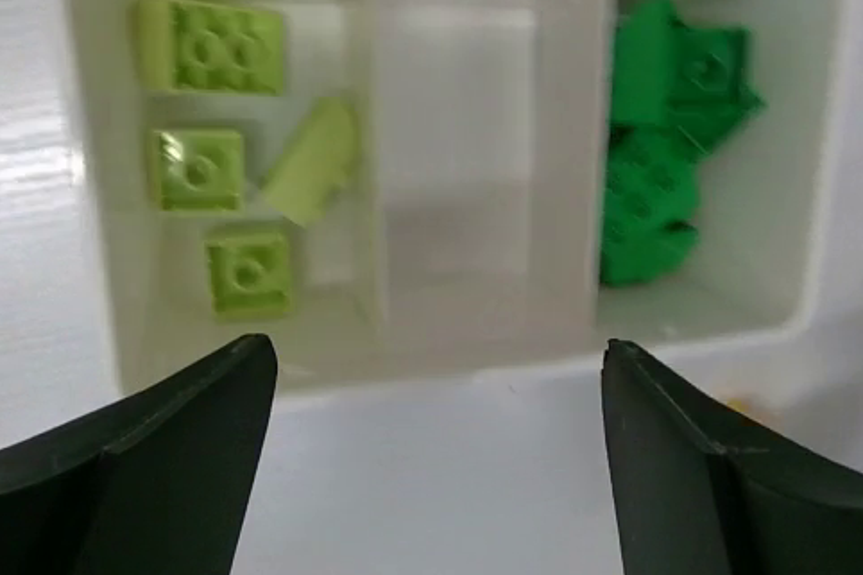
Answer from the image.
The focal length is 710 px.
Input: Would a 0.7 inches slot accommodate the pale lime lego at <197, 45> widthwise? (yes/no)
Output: No
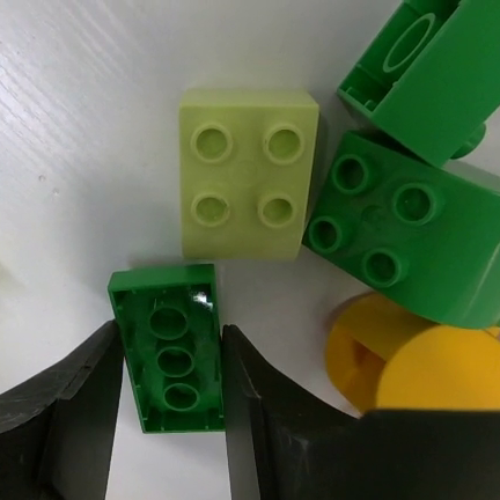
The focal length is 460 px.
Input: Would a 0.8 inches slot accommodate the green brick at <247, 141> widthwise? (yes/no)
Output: No
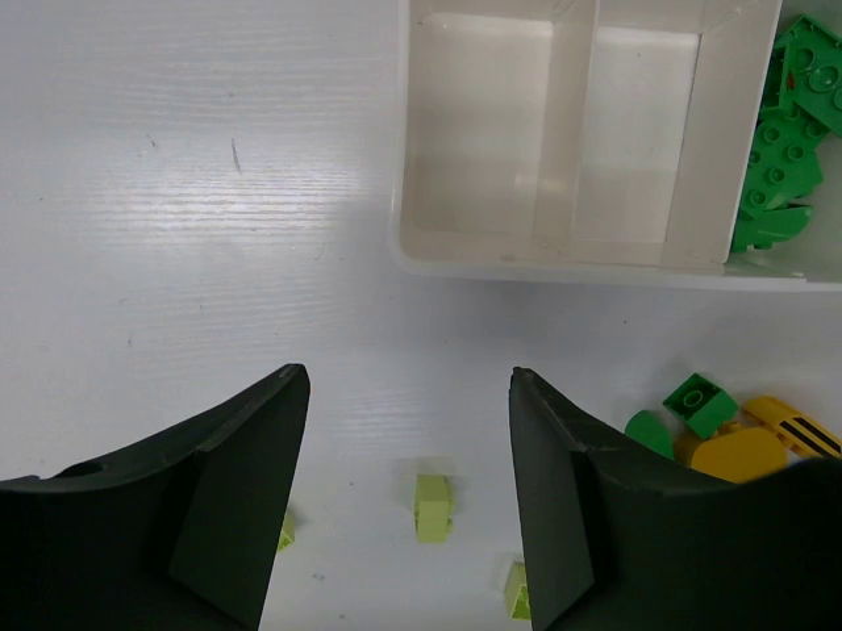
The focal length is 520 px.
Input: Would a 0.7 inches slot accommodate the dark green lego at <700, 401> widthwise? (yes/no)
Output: No
